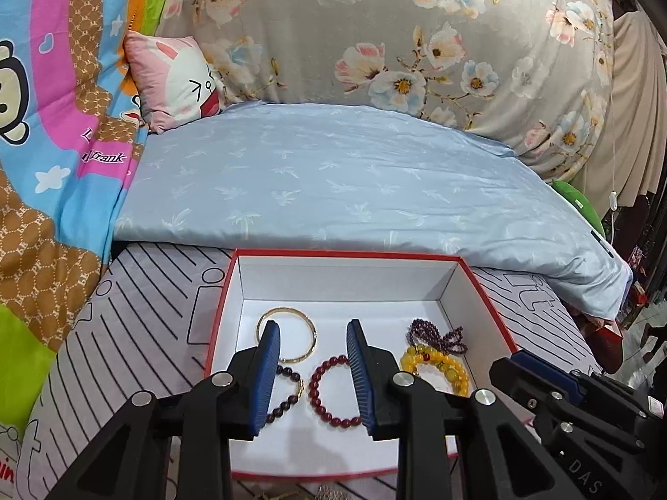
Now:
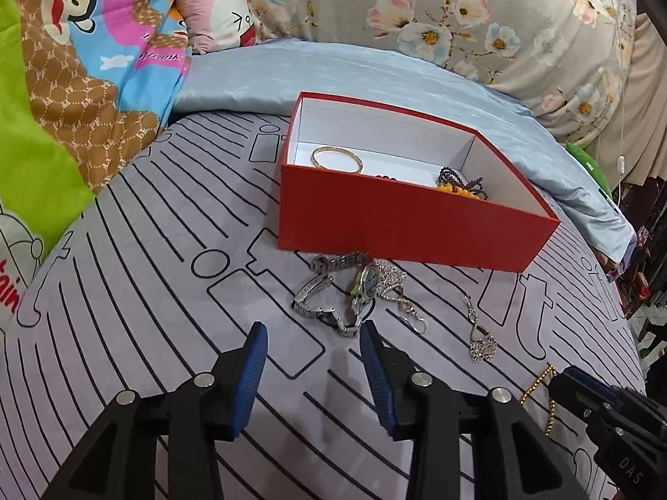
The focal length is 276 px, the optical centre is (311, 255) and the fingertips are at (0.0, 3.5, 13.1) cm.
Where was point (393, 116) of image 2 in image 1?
[353, 264]
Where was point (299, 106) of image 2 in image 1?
[236, 266]
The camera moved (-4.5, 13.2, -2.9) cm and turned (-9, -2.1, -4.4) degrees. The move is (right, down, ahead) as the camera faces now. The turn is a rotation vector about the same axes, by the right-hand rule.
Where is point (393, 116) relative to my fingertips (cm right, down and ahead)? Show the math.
Same point in image 1: (353, 264)
Lens distortion: too large to triangulate
Depth by eye ≈ 28.0 cm
Right of the camera ≈ 9.4 cm
Down from the camera ≈ -16.0 cm
Offset = (right, down, depth) - fingertips = (9.4, -16.0, 28.0) - (0.0, 3.5, 13.1) = (9.4, -19.5, 14.9) cm
Would the fingertips close on that exact spot? no
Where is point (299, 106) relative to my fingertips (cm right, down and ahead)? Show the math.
Same point in image 1: (236, 266)
Lens distortion: too large to triangulate
Depth by eye ≈ 25.3 cm
Right of the camera ≈ -1.3 cm
Down from the camera ≈ -15.2 cm
Offset = (right, down, depth) - fingertips = (-1.3, -15.2, 25.3) - (0.0, 3.5, 13.1) = (-1.3, -18.7, 12.2) cm
Would the fingertips close on that exact spot? no
